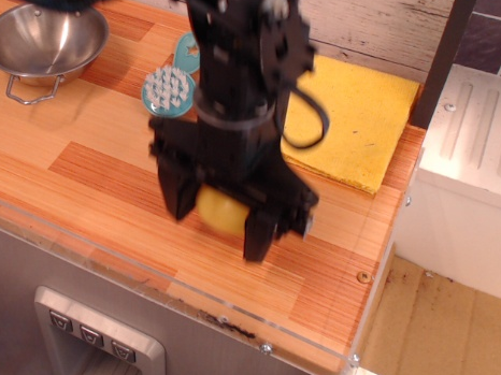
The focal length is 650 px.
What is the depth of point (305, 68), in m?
0.303
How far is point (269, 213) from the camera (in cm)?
34.0
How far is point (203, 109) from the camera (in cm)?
31.1
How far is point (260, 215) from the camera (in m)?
0.340
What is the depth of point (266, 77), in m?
0.280
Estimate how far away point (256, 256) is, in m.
0.366
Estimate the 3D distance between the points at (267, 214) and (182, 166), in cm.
5.7
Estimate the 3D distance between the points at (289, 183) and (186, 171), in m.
0.064
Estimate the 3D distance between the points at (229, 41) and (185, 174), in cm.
10.6
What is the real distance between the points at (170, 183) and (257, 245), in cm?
6.0
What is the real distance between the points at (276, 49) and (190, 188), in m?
0.140
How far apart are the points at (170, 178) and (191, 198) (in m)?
0.034
